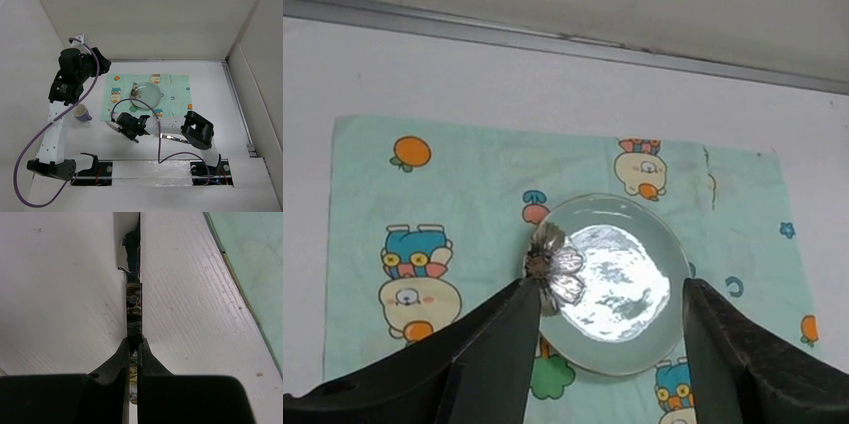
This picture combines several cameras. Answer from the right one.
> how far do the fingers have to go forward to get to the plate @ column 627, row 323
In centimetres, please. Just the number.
20.2
